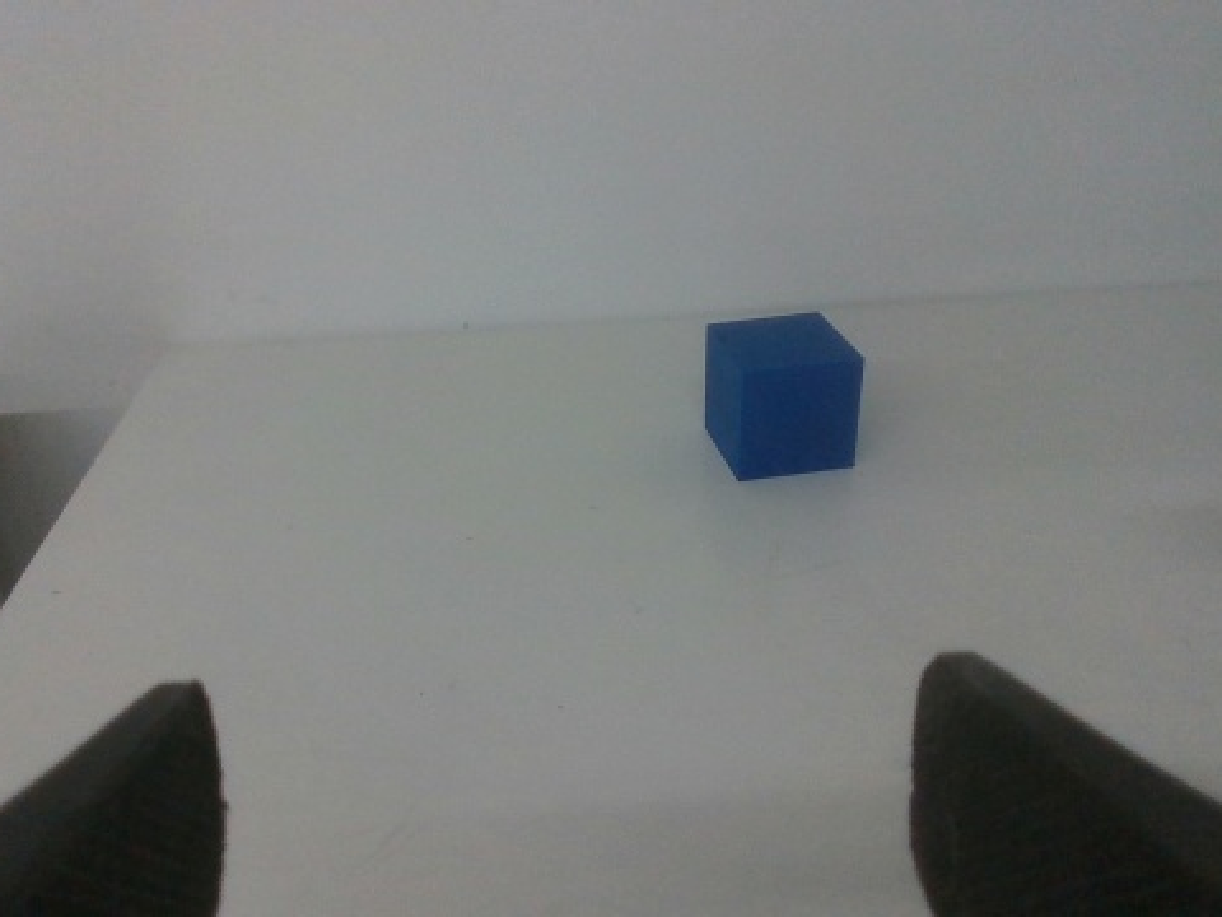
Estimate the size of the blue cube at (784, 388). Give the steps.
True size ≈ 7.0 cm
Opposite edges: (784, 317), (784, 475)
Apparent size = 475 - 317 = 158 px
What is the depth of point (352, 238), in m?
0.597
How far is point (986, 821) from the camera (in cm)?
10.2
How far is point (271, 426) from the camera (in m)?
0.550
